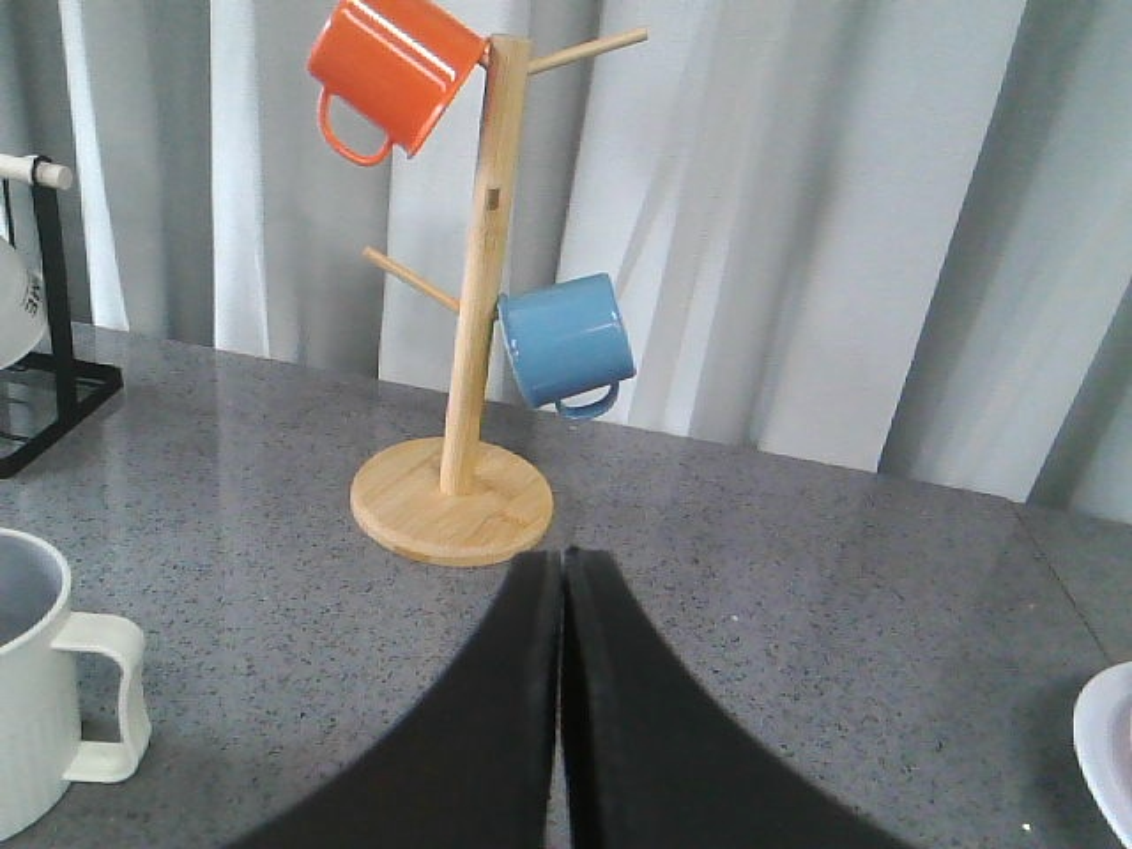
[request] If the image were spun half a turn in its own plane, would the cup lie to the left or right of the wooden mug tree?
[reply] right
[request] A tight bounding box around the wooden mug tree must grow to also include the cup. Which side edge has to be pushed outward, the right or left one?
[reply] left
[request] Applying a synthetic depth-of-field filter focused right near the lens, which would lose more detail, the cup or the wooden mug tree?
[reply] the wooden mug tree
[request] If someone said the blue mug at <563, 331> is farther from the camera than the cup, would they be wrong or right?
[reply] right
